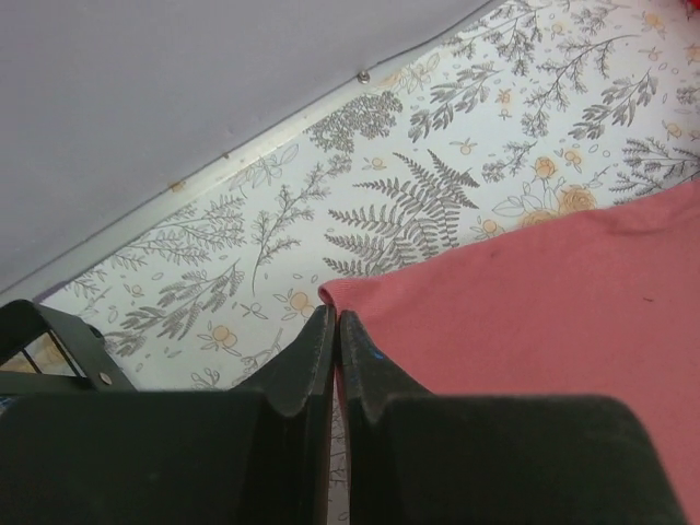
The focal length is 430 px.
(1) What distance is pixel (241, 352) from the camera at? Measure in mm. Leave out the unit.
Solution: 292
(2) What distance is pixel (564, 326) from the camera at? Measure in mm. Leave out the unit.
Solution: 304
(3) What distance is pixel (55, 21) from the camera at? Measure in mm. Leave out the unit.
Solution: 189
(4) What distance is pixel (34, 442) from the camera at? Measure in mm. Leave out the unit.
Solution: 31
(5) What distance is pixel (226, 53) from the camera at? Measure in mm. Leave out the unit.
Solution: 265
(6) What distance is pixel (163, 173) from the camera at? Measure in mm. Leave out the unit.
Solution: 319
